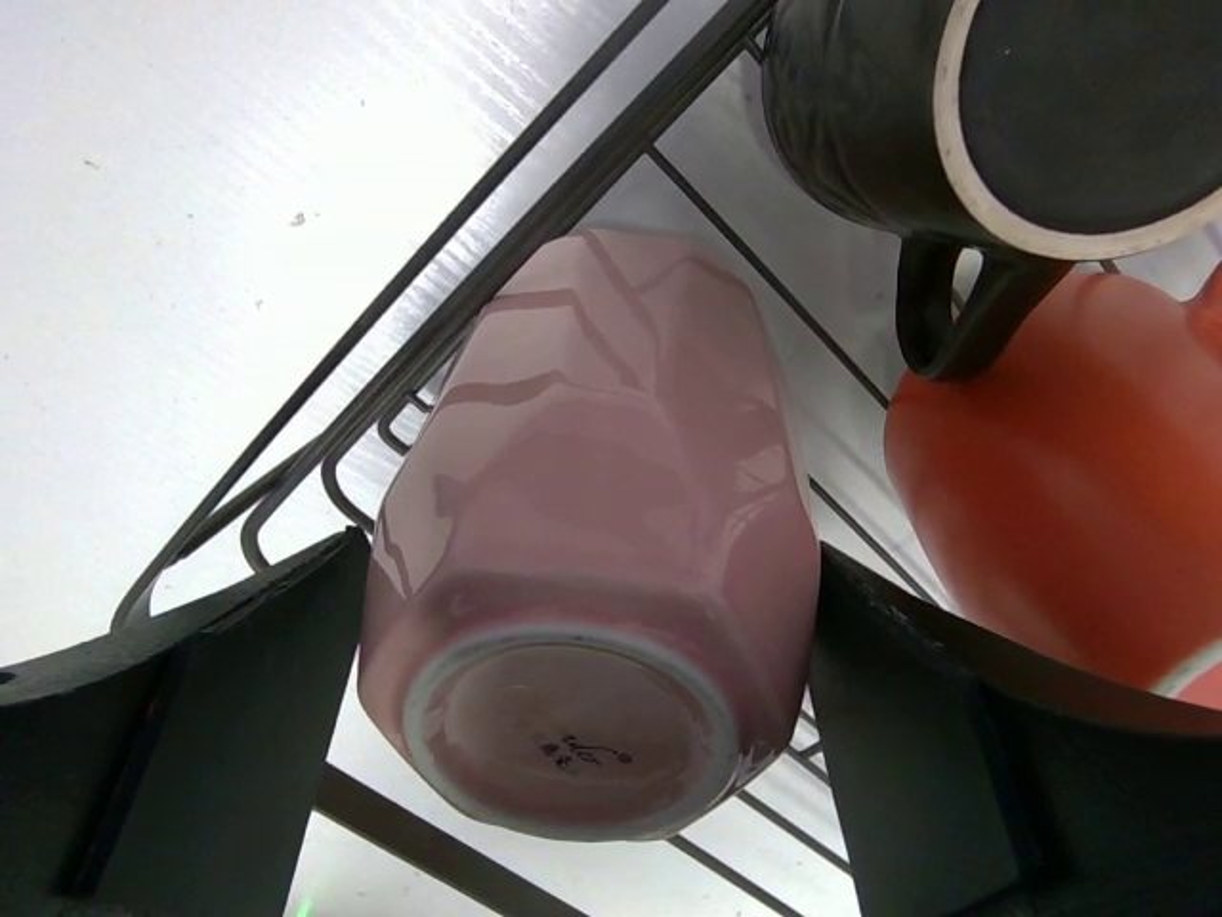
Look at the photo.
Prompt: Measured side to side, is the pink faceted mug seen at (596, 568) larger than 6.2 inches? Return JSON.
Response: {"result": false}

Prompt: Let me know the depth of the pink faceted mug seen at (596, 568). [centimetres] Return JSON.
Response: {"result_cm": 10}

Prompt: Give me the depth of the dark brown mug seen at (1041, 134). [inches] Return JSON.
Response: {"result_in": 4}

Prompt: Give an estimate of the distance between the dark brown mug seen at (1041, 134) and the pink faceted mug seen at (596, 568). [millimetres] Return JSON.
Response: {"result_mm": 80}

